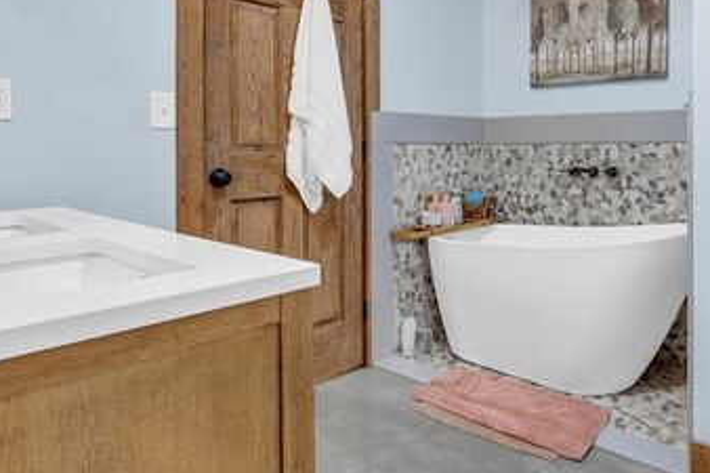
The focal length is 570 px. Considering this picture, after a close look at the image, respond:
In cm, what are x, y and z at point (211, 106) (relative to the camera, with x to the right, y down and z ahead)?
(-49, -48, 212)

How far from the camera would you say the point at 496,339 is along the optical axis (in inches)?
96.3

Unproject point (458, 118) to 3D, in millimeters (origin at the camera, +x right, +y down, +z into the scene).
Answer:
(563, -634, 2952)

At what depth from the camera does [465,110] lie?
3.00m

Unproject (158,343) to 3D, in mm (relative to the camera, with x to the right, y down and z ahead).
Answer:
(-200, 107, 686)

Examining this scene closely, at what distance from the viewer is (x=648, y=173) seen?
8.00 ft

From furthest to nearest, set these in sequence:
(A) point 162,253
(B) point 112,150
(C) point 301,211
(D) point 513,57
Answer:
1. (D) point 513,57
2. (C) point 301,211
3. (B) point 112,150
4. (A) point 162,253

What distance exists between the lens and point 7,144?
67.6 inches

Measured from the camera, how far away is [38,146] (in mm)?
1769

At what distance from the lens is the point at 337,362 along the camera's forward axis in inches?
104

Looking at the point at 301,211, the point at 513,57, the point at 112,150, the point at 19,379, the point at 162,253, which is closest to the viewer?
the point at 19,379

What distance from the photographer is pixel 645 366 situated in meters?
2.22

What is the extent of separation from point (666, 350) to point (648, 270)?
683 mm

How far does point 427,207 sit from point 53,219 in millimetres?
1670

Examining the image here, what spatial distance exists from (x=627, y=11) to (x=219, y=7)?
1.82m

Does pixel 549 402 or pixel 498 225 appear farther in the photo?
pixel 498 225

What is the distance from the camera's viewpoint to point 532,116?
2867 millimetres

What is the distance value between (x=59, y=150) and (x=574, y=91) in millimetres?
2185

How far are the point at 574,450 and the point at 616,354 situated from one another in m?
0.49

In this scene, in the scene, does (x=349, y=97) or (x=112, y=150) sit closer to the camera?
(x=112, y=150)

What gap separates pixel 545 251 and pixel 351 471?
101 cm

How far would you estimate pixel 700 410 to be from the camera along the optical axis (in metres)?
1.58

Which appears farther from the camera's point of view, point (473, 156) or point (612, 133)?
point (473, 156)
